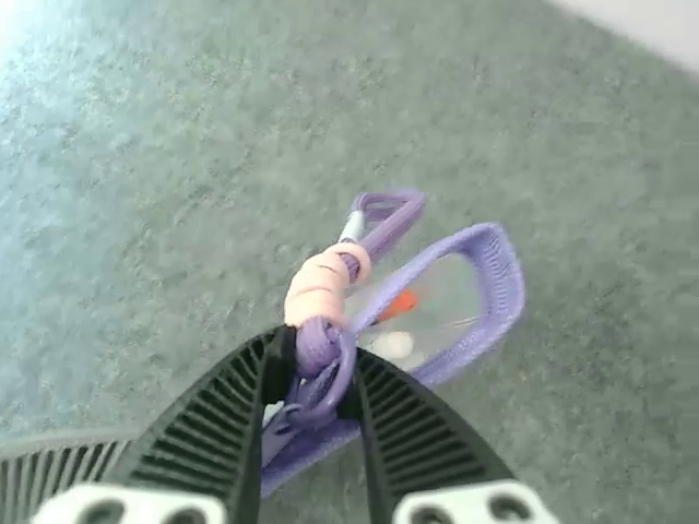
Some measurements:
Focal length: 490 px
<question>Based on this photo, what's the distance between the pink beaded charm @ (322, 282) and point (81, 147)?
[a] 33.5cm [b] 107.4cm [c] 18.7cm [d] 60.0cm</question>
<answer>[a]</answer>
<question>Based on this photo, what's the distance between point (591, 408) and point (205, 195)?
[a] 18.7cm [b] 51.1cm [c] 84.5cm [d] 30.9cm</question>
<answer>[d]</answer>
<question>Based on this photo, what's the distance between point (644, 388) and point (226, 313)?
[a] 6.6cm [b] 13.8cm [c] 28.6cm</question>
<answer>[c]</answer>
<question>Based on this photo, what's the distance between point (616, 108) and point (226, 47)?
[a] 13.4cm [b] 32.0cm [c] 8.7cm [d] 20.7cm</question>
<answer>[b]</answer>
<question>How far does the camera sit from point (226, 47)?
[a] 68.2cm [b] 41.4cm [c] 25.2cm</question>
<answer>[b]</answer>
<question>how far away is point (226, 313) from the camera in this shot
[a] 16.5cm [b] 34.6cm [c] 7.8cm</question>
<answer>[b]</answer>
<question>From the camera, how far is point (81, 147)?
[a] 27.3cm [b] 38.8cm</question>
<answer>[b]</answer>
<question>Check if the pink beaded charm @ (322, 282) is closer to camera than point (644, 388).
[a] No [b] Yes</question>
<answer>[b]</answer>
